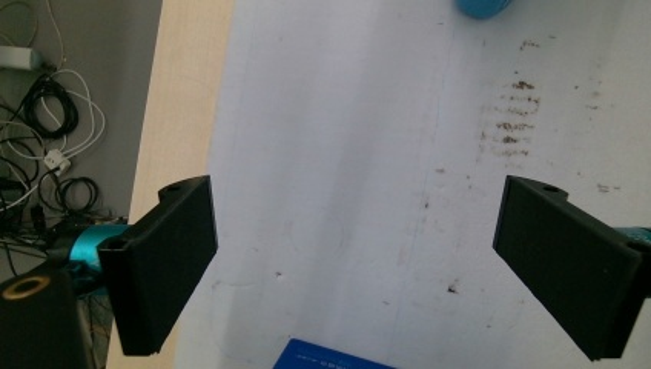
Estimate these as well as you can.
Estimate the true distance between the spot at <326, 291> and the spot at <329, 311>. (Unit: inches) 0.7 inches
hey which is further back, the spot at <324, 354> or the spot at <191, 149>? the spot at <191, 149>
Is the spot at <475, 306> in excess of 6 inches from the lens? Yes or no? yes
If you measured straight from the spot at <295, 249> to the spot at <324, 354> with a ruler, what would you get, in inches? 3.8 inches
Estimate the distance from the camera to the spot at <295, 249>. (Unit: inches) 12.3 inches
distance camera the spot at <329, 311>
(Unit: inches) 12.2 inches
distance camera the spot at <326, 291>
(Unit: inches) 12.2 inches
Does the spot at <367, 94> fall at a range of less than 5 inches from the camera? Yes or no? no
